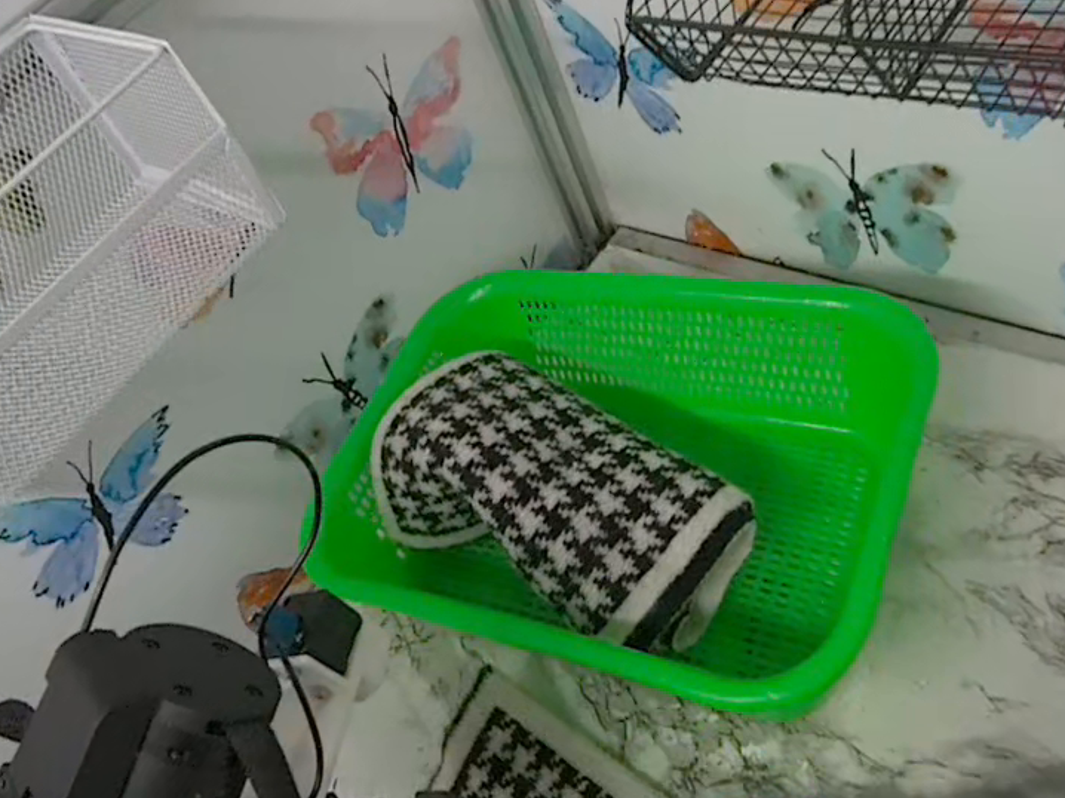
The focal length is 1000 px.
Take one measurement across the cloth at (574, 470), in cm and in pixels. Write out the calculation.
True size ~ 11.3 cm
Edge pixels: (519, 569), (607, 413)
Size in the image = sqrt((607 - 519)**2 + (569 - 413)**2) = 179 px
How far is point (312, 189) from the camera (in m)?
0.73
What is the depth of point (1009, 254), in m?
0.67
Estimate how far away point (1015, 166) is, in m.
0.62
